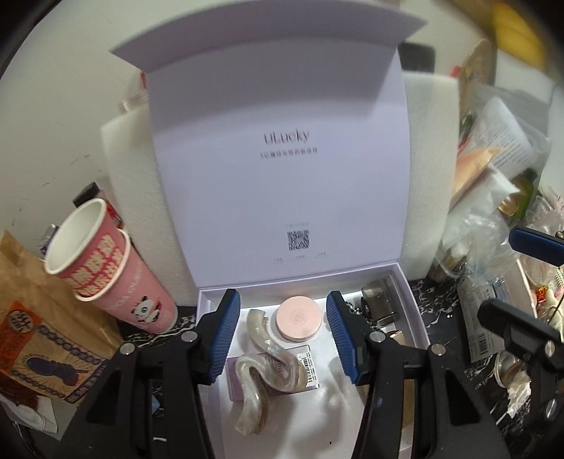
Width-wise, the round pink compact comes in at 5.2 centimeters.
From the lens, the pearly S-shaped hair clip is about 16.6 centimeters away.
